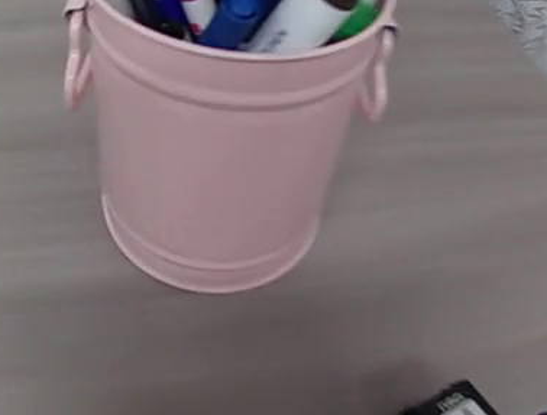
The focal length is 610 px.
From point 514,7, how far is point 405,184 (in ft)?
0.893

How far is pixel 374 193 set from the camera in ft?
0.896

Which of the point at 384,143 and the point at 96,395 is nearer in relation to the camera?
the point at 96,395

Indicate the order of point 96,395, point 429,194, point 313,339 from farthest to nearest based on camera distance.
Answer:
1. point 429,194
2. point 313,339
3. point 96,395

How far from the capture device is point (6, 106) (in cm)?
27.4

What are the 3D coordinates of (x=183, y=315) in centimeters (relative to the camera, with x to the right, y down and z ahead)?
(-3.3, 4.0, 22.2)

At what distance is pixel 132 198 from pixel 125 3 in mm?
69

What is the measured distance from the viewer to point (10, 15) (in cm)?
31.6

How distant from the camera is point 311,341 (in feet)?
0.729

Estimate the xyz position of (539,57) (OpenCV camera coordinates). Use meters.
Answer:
(0.209, -0.115, 0.436)

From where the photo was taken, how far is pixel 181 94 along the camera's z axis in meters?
0.158

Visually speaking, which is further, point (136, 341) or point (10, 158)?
point (10, 158)

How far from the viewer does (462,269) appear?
0.825 feet

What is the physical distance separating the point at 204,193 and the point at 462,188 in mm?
145

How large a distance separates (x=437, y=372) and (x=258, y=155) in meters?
0.111

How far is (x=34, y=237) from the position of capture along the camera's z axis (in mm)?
232

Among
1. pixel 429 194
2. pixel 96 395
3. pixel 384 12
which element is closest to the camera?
pixel 384 12

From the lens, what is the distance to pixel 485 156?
0.299 metres

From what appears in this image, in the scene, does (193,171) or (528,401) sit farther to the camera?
(528,401)

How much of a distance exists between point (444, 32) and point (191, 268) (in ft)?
0.785

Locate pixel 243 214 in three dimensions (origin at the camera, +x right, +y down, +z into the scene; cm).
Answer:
(-1.0, 0.2, 20.0)

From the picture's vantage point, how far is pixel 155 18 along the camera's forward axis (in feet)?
0.544

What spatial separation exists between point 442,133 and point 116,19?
0.202 metres
